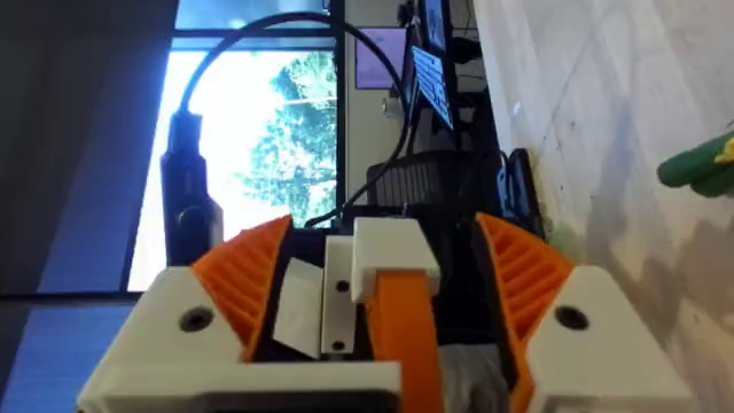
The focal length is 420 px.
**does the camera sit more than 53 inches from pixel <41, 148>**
Yes

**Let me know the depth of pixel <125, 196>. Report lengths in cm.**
Approx. 237.5 centimeters

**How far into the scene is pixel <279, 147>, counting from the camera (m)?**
Approx. 2.921 meters

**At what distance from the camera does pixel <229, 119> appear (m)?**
Approx. 2.946 meters

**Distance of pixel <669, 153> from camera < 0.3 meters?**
Yes

